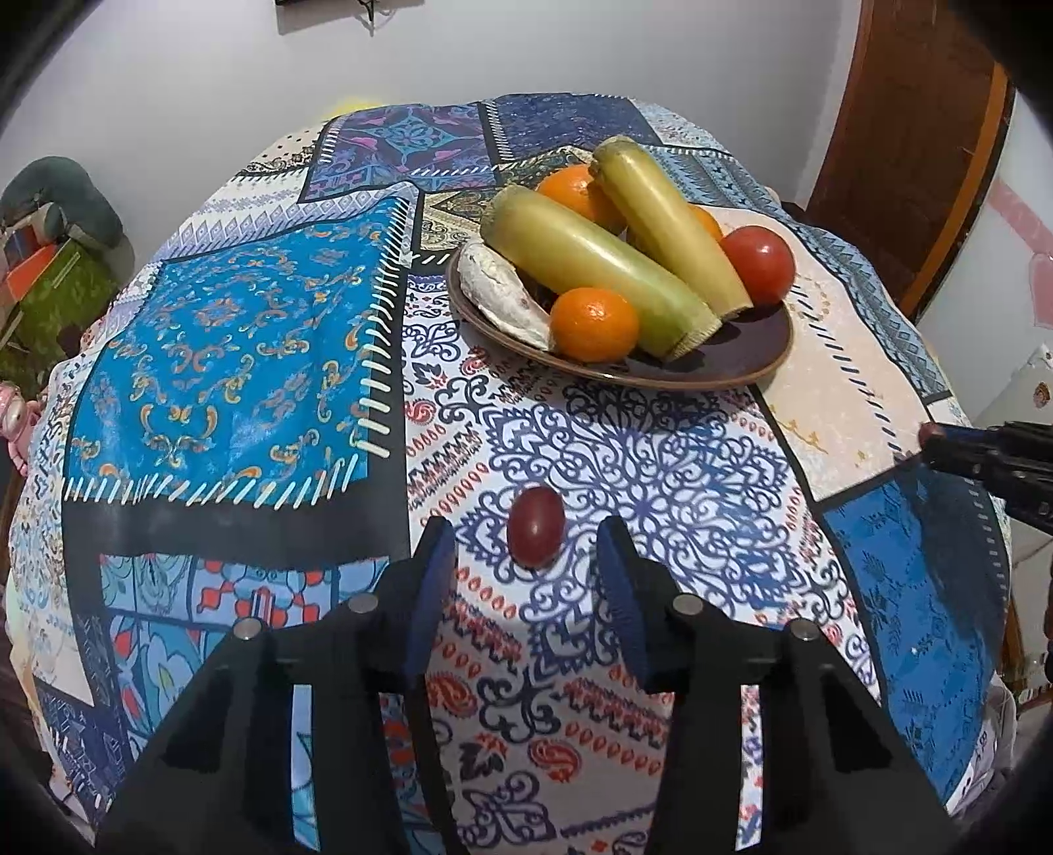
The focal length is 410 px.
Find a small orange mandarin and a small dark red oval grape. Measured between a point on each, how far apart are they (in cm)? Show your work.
Small orange mandarin: pixel (593, 321), depth ≈ 14.0 cm
Small dark red oval grape: pixel (535, 517), depth ≈ 13.2 cm
Difference in the image plane ≈ 7.1 cm
Depth difference = 14.0 − 13.2 = 0.8 cm
Total distance = √(difference in the image plane² + depth difference²) = √(7.1² + 0.8²) = 7.1 cm
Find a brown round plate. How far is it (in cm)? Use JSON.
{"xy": [751, 345], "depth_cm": 18.0}
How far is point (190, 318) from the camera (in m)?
0.179
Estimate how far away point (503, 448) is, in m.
0.163
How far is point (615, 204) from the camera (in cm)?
18.6
